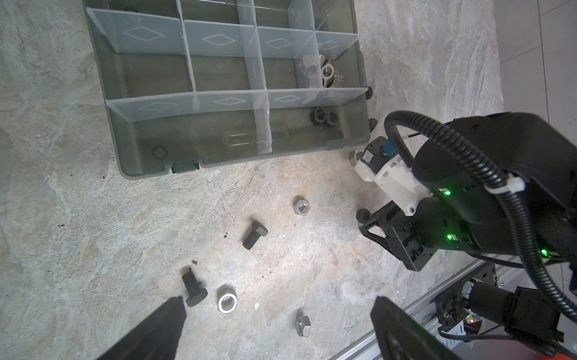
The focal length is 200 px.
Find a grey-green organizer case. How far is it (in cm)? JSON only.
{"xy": [211, 76], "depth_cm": 25.3}
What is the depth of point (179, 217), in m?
0.244
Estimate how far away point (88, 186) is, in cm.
21.2
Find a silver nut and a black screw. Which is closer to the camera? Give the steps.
Silver nut: at (303, 321), depth ≈ 28.8 cm
Black screw: at (197, 293), depth ≈ 23.8 cm
Compare the depths: 23.8 < 28.8
Answer: black screw
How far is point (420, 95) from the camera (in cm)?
39.1
